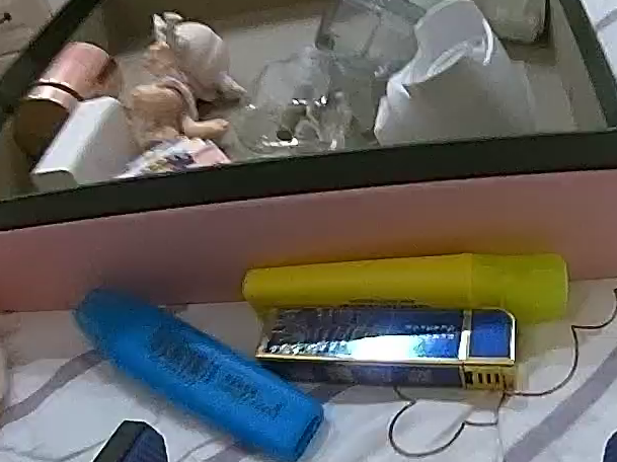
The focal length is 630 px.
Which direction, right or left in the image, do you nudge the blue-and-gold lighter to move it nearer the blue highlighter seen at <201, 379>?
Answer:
left
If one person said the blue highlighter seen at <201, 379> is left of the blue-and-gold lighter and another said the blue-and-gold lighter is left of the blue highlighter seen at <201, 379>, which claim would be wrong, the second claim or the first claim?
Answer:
the second claim
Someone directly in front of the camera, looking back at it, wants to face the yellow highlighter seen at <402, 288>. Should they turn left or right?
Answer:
left
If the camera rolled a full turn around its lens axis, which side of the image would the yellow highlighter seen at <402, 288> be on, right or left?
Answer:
right
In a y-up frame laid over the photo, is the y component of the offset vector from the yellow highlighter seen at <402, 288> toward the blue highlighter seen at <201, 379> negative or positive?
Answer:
negative
